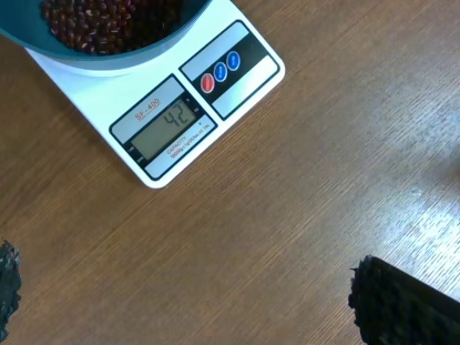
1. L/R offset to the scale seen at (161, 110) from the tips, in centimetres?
About 2.4cm left, I think.
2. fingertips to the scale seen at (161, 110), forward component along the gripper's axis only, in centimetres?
19.8cm from the fingertips.
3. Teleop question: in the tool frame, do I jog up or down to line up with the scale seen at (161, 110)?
It's down.
